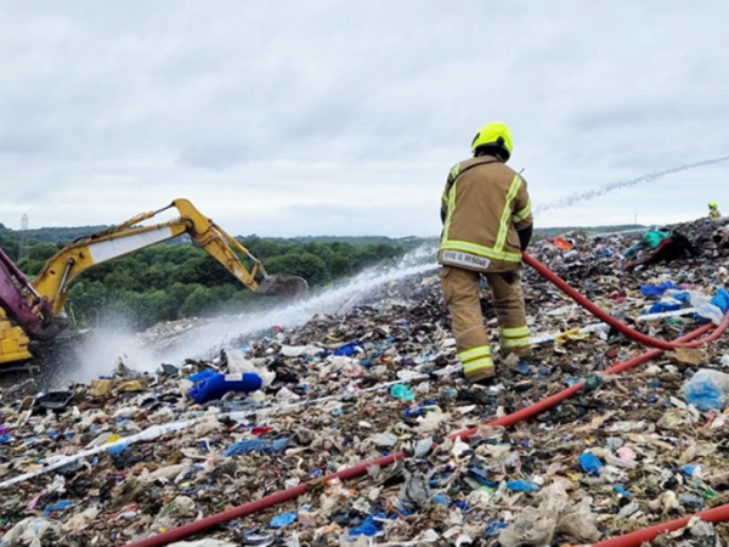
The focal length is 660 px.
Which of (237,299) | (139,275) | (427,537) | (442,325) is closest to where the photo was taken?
(427,537)

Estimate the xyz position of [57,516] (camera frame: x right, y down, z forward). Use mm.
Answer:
(-1671, 1320, 3576)

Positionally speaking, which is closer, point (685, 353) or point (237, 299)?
point (685, 353)

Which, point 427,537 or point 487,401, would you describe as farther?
point 487,401

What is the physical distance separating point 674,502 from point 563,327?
12.5 feet

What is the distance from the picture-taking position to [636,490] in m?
2.73

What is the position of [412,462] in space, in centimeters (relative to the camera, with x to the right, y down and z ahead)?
(24, 95, 329)

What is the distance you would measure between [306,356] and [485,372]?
9.53ft

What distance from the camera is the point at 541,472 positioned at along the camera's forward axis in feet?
9.89

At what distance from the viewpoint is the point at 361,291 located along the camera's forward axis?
13.2 metres

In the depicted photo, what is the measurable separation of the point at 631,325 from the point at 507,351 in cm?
144

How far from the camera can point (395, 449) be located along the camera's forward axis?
3629 mm

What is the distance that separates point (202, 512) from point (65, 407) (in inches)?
136

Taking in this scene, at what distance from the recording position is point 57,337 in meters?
9.27

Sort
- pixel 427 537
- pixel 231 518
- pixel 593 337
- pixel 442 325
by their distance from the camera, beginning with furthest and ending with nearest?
1. pixel 442 325
2. pixel 593 337
3. pixel 231 518
4. pixel 427 537

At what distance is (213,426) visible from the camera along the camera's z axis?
4531 mm

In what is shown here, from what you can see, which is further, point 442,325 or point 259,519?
point 442,325

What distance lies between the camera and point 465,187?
4.58 meters

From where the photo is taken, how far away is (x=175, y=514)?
3207mm

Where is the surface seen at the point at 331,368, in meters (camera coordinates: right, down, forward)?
(-0.31, 0.88, 6.05)

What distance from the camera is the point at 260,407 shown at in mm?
5008

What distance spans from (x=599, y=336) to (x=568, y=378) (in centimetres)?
120

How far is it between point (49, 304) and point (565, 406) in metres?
8.03
